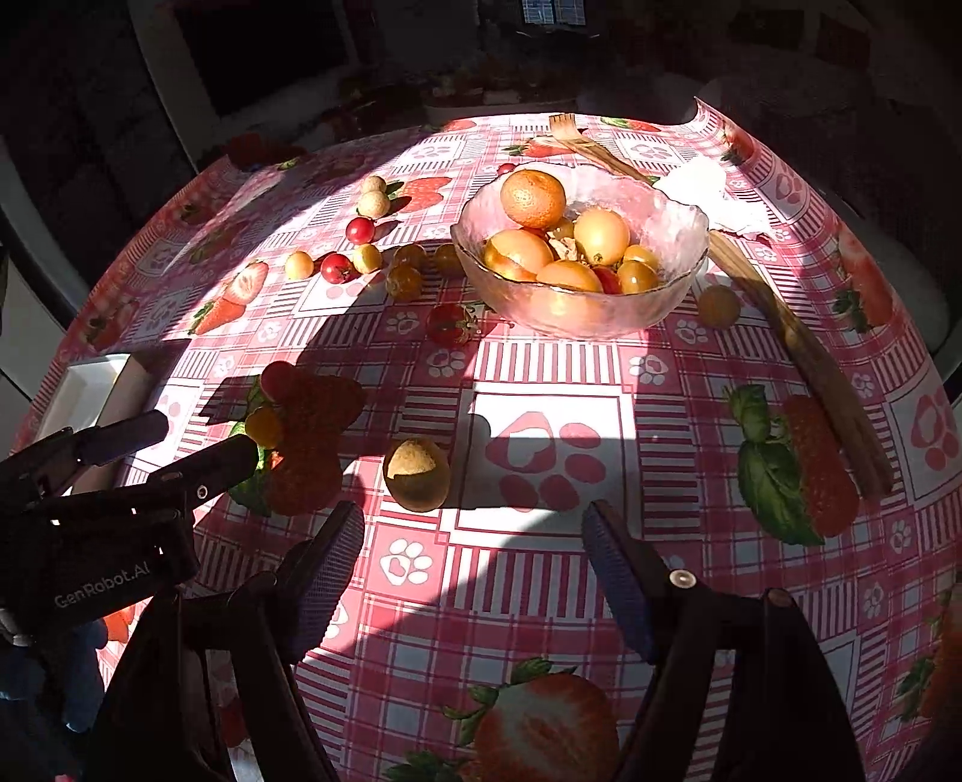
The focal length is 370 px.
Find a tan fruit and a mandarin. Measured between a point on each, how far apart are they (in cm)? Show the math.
Tan fruit: pixel (416, 475), depth: about 12.6 cm
Mandarin: pixel (533, 197), depth: about 17.1 cm
Difference in the image plane: about 14.5 cm
Depth difference = 17.1 - 12.6 = 4.5 cm
Distance = sqrt(difference in the image plane^2 + depth difference^2) = sqrt(14.5^2 + 4.5^2) = 15.2 cm
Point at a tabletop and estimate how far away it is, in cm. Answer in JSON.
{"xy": [541, 571], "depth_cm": 12.4}
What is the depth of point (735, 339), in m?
0.163
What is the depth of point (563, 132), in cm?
32.9
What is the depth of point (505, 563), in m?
0.127
